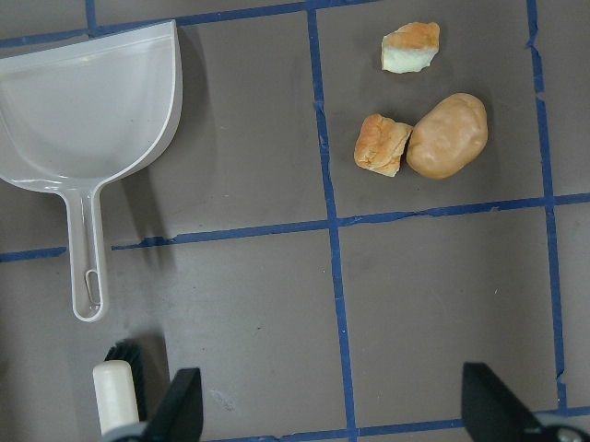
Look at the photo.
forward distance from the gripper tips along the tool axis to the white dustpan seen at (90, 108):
13in
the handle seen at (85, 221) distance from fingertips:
13in
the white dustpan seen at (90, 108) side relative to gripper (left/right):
left
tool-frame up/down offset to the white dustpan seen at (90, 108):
up 6in
